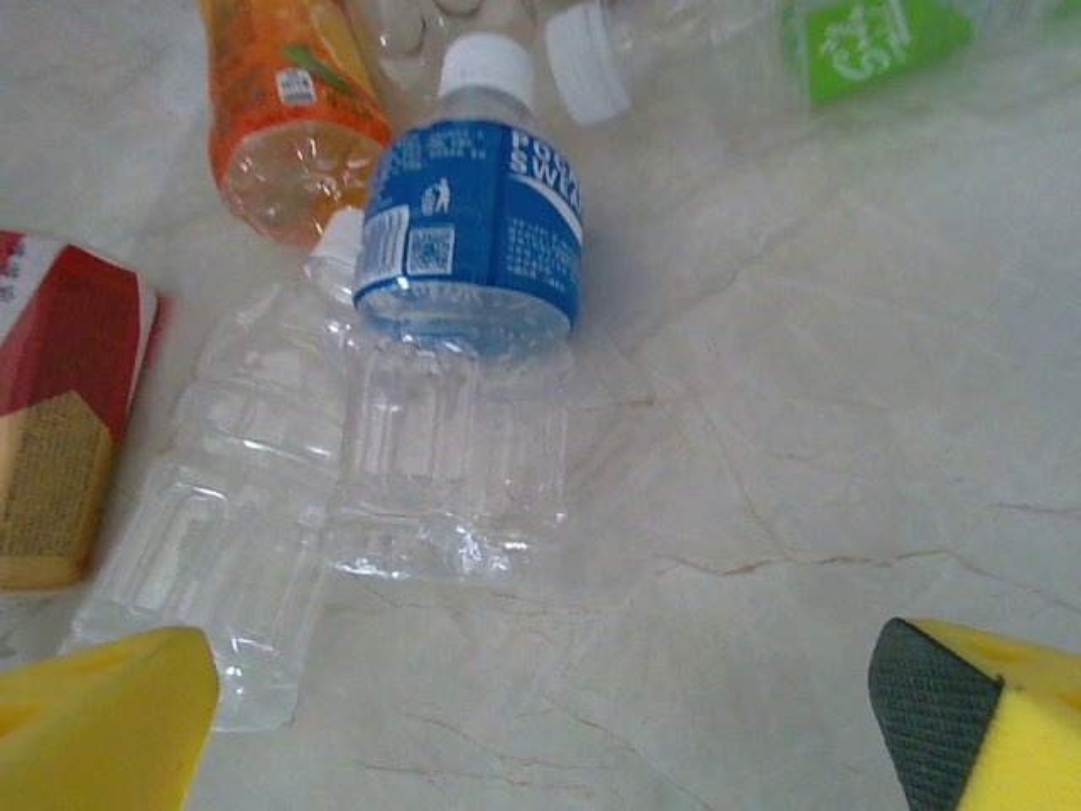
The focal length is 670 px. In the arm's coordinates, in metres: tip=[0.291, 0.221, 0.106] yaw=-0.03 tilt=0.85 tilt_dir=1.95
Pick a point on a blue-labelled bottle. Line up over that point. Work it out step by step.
Blue-labelled bottle: at (478, 228)
Going straight down, the gripper lands at: (689, 636)
Offset right in the image ≈ -0.032 m
Offset up in the image ≈ 0.097 m
Image right, in the arm's axes = (cos(yaw), sin(yaw)) = (cos(-0.03), sin(-0.03)) = (1.000, -0.030)
Image up, in the arm's axes = (-sin(yaw), cos(yaw)) = (0.030, 1.000)
Move = offset right × image right + offset up × image up = -0.032 × (1.000, -0.030) + 0.097 × (0.030, 1.000) = (-0.029, 0.098) m
Goal = tip + move = (0.291, 0.221) + (-0.029, 0.098) = (0.262, 0.319) m
Length of the move = √((-0.029)² + 0.098²) = 0.102 m
Lined up before moving (within 0.02 m)? 0.102 ≥ 0.02, so no
